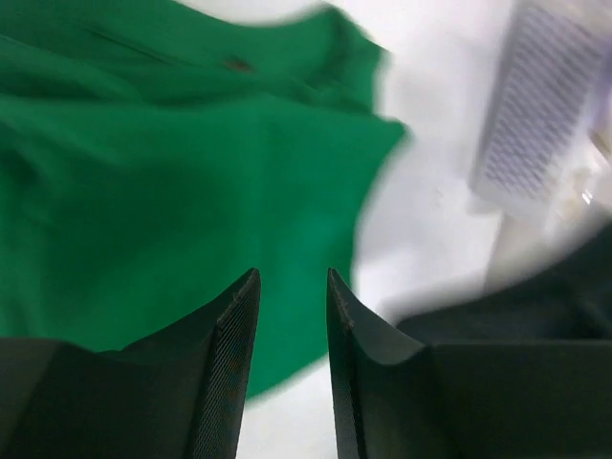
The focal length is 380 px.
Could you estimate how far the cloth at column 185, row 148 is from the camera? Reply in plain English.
The camera is 16.6 cm from the cloth at column 185, row 148.
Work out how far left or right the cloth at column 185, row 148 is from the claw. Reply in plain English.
That's 4.8 cm left.
